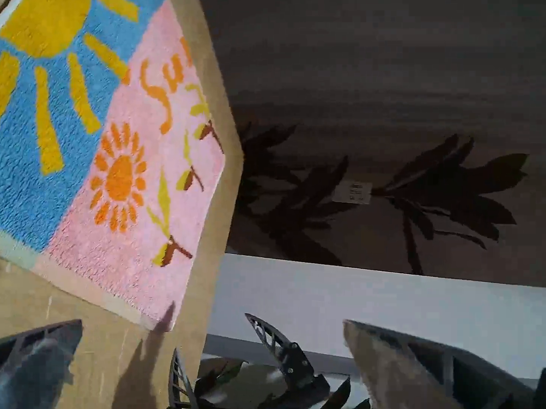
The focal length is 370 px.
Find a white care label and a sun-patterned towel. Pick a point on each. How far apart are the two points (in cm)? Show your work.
White care label: at (349, 192), depth ≈ 122.7 cm
Sun-patterned towel: at (67, 150), depth ≈ 24.0 cm
Difference across the image ≈ 54.2 cm
Depth difference = 122.7 - 24.0 = 98.7 cm
Total distance = sqrt(difference across the image^2 + depth difference^2) = sqrt(54.2^2 + 98.7^2) = 112.6 cm
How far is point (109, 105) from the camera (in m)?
0.281
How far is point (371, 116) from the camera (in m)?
1.240
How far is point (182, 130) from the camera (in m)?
0.423
